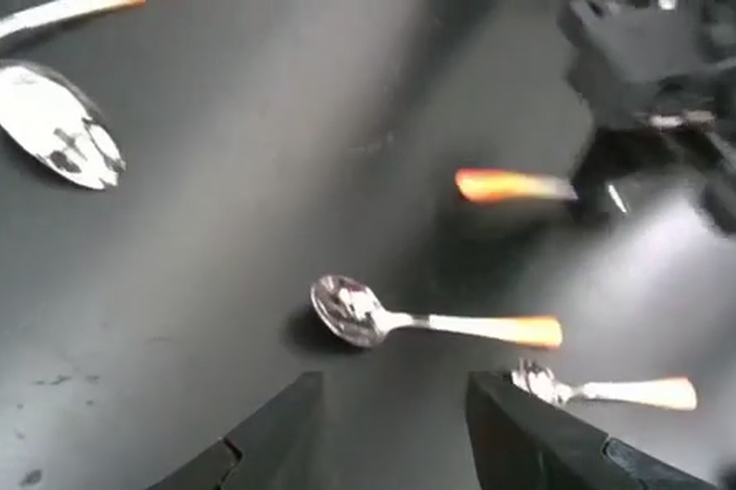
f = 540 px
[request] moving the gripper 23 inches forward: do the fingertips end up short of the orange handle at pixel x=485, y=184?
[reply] No.
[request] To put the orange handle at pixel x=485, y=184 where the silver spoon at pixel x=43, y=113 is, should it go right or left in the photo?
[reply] left
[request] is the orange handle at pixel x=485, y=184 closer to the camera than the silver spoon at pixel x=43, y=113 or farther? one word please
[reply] farther
